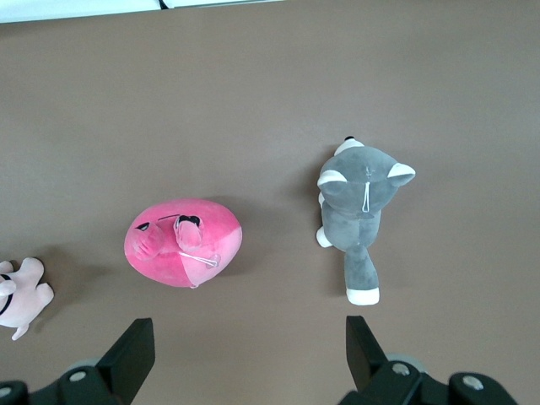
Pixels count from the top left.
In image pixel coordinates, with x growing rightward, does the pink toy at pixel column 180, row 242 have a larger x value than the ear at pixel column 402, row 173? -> no
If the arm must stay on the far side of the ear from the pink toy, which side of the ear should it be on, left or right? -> right
